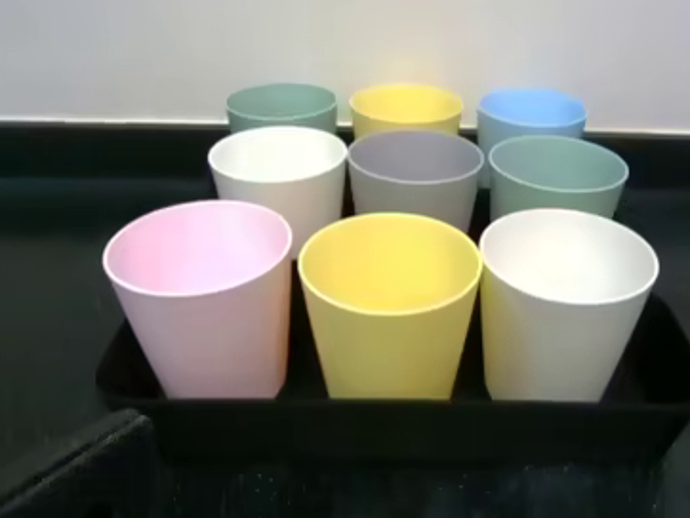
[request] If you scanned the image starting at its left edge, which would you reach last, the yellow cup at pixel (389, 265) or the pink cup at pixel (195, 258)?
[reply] The yellow cup
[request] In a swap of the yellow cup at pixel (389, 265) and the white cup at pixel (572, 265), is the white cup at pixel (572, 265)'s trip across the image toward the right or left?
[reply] Left
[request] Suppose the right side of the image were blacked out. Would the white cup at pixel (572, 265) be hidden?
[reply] Yes
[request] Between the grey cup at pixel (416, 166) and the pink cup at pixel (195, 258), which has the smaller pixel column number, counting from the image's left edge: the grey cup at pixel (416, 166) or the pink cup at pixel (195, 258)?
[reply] The pink cup
